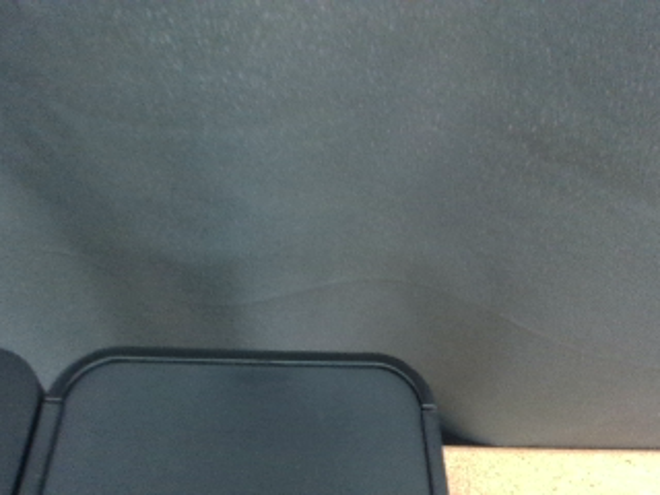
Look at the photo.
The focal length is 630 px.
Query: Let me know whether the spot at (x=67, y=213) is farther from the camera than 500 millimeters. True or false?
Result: False.
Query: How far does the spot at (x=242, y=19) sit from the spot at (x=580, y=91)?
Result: Best guess: 126 millimeters.
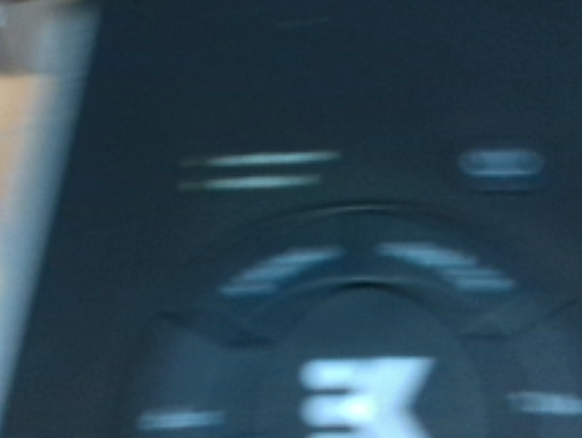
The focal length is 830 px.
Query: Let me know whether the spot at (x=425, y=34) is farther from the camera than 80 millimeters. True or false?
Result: True.
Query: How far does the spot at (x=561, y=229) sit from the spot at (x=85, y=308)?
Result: Best guess: 76 millimeters.
